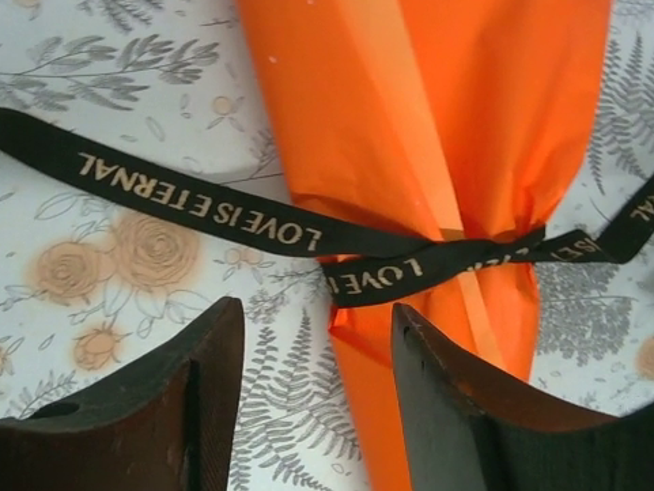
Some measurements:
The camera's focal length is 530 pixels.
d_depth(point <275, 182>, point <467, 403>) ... 20.0 cm
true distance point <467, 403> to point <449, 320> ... 18.0 cm
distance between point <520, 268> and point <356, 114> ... 11.3 cm
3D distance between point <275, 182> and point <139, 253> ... 7.7 cm
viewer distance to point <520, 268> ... 26.9 cm
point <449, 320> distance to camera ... 25.3 cm
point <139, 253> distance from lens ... 25.6 cm
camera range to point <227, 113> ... 26.8 cm
